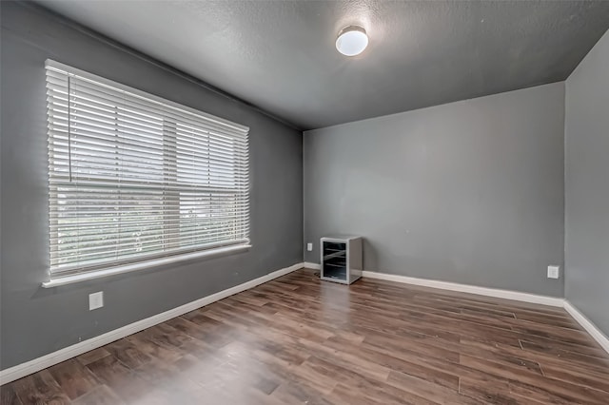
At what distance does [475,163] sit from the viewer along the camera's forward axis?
3055 mm

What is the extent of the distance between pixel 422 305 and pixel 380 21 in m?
2.64

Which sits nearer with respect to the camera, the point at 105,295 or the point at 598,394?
the point at 598,394

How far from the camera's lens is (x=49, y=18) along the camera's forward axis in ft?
5.70

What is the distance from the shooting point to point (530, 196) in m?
2.78

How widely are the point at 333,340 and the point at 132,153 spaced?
2.28 m

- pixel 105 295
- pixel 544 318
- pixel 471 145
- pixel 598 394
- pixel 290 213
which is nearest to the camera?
pixel 598 394

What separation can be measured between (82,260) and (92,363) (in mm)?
718

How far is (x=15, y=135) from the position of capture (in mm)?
1609

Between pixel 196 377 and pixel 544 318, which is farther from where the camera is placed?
pixel 544 318

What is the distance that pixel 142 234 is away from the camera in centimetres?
225

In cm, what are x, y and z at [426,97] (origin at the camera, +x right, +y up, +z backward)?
(145, 124, -302)

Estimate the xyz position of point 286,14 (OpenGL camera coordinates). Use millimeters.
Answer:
(-117, 1252, -1699)

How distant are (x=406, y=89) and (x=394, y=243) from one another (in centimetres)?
198

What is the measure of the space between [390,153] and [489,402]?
9.32ft

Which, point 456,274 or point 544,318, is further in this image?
point 456,274

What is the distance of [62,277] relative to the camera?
1.81 metres

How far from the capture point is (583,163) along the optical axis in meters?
2.23

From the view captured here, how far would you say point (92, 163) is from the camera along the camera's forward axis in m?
1.93

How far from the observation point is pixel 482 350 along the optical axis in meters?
1.89

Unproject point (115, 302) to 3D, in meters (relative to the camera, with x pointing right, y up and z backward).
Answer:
(-1.51, -0.80, -2.04)

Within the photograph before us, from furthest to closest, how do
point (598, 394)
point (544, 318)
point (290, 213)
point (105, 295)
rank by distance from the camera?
point (290, 213) > point (544, 318) > point (105, 295) > point (598, 394)

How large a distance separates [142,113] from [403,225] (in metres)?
3.26
